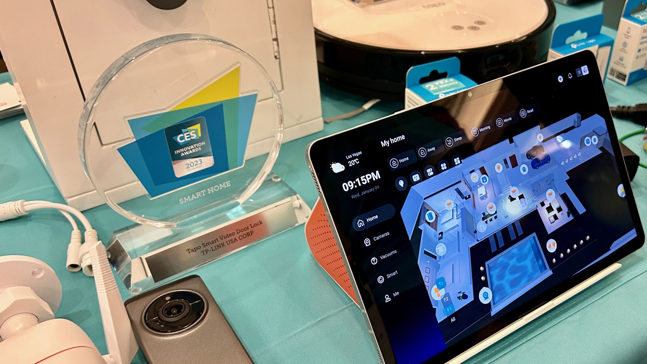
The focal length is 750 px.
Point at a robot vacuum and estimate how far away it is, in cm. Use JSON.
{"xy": [428, 31], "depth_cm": 92.3}
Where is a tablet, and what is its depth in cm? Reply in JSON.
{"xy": [477, 209], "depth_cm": 65.6}
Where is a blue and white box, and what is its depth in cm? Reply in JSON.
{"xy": [640, 38], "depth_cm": 97.0}
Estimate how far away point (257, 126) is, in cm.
77.2
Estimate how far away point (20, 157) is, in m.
0.866
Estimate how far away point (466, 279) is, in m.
0.650
